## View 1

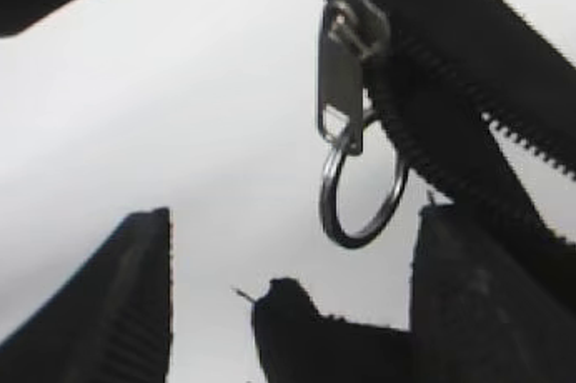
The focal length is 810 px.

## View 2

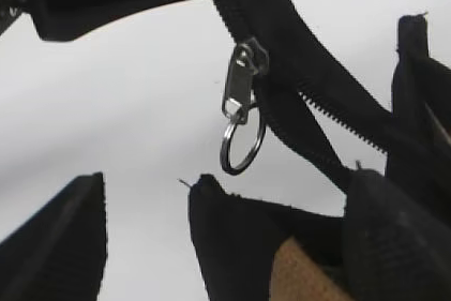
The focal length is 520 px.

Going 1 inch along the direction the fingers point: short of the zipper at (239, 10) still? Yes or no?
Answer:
Yes.
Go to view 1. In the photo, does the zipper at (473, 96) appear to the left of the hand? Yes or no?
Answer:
No.
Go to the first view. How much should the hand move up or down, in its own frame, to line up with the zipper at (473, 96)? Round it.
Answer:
1 inch up in the tool frame.
